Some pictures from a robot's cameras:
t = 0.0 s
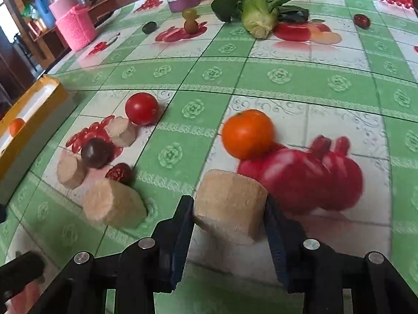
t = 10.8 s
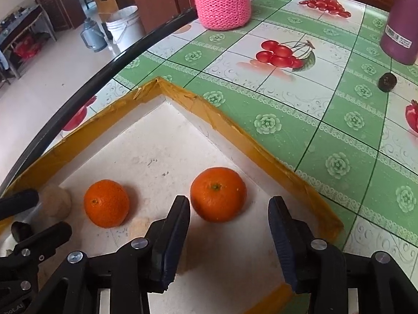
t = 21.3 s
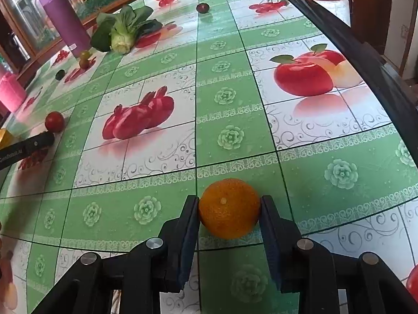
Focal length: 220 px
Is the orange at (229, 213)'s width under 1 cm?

no

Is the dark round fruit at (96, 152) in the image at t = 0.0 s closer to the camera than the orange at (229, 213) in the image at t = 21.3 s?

no

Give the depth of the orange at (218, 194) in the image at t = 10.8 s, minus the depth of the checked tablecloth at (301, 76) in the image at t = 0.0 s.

-7.2 cm

